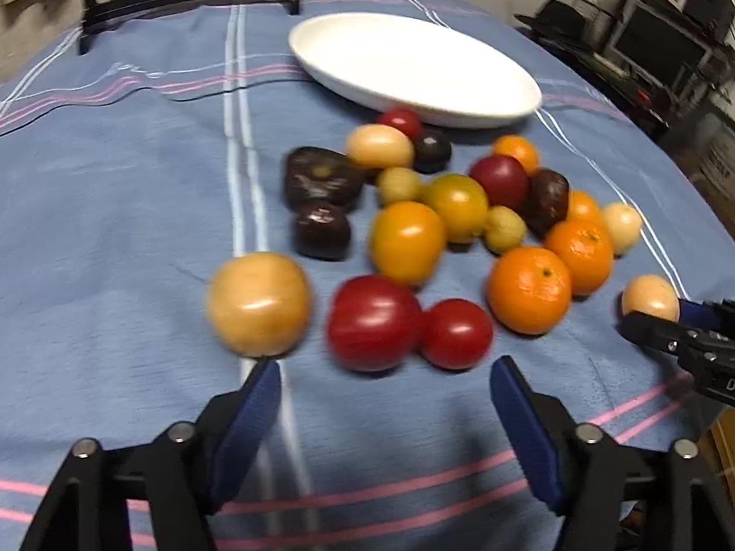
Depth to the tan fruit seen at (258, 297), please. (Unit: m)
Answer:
0.132
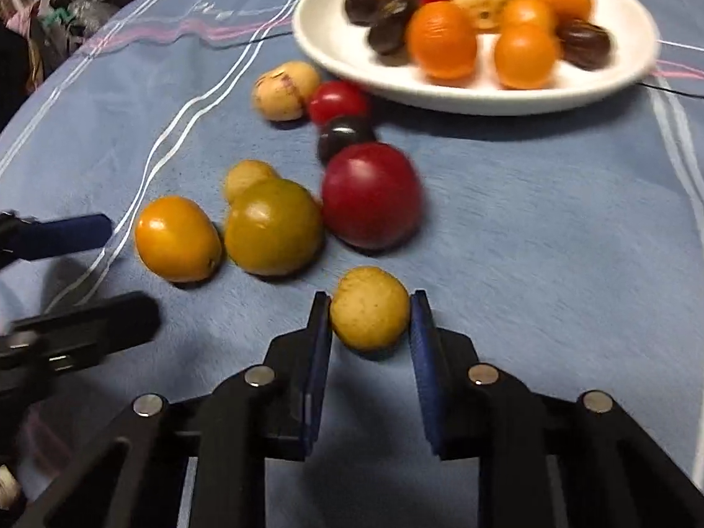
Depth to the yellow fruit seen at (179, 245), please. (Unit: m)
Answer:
0.145
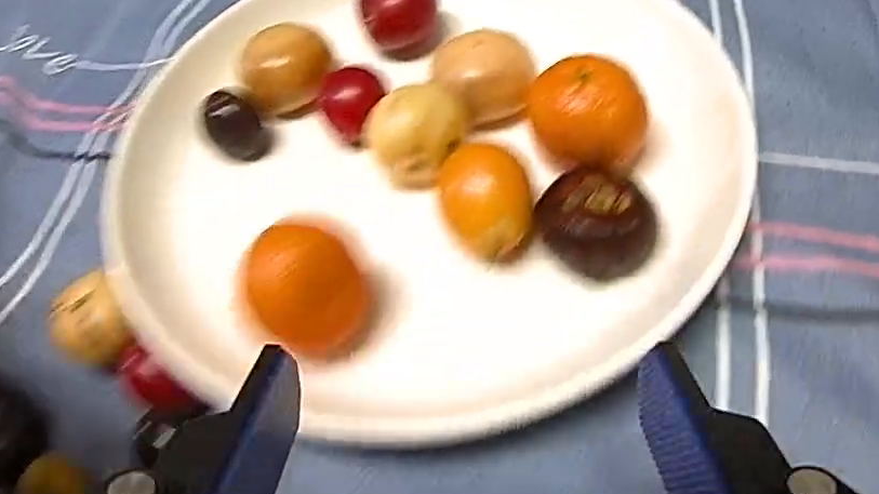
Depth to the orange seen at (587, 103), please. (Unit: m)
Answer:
0.235
